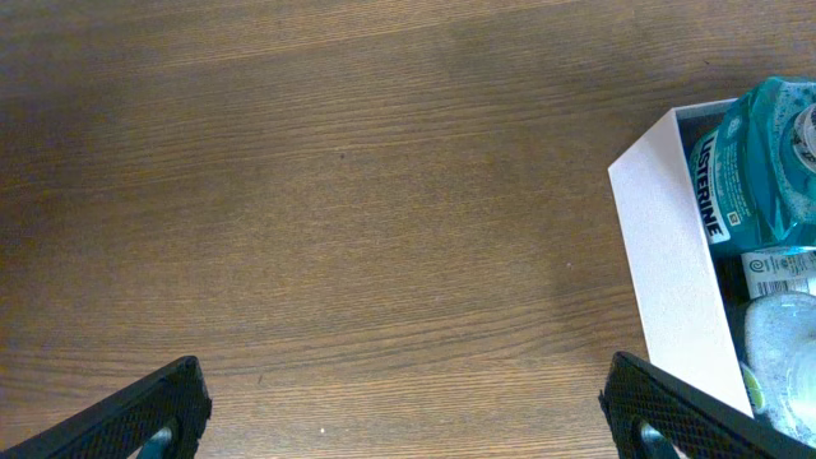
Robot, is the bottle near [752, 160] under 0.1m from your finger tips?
no

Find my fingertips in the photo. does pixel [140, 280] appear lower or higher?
higher

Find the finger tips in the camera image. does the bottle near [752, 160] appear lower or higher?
higher

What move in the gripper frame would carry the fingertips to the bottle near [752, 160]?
right by 0.152m; up by 0.021m; forward by 0.105m

